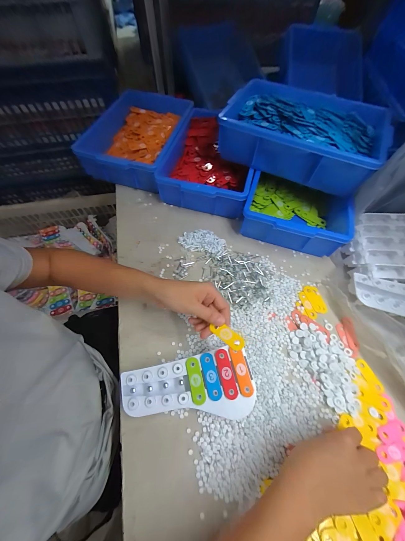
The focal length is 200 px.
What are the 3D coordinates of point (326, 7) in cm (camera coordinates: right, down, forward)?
(59.3, -125.7, 94.7)

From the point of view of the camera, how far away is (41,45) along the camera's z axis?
610 mm

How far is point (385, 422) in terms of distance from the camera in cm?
35.8

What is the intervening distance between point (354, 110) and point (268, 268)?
0.461 m

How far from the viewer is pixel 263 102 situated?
1.768 feet

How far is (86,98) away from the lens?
759mm

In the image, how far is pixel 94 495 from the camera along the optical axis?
1.222ft

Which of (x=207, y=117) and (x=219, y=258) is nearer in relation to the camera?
(x=219, y=258)

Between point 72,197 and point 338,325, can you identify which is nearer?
point 338,325

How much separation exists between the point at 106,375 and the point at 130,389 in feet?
0.435

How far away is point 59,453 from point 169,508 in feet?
0.606

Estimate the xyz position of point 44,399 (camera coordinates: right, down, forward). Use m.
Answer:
(-0.231, 0.188, 0.289)

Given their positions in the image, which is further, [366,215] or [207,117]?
[207,117]

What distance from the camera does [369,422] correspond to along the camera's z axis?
0.356 m

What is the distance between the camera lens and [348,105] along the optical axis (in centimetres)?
51.1

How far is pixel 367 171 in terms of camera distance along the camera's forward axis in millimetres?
413

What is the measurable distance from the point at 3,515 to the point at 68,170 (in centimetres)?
123.4

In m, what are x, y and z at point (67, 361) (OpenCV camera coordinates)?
(-0.242, 0.164, 0.356)

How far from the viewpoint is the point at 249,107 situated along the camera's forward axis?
1.777 feet

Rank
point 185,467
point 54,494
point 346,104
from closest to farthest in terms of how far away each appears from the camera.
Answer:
point 54,494, point 185,467, point 346,104

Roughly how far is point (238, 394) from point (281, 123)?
63.1 centimetres

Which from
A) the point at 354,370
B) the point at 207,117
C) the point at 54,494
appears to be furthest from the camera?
the point at 207,117

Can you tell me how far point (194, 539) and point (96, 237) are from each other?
1.084 m
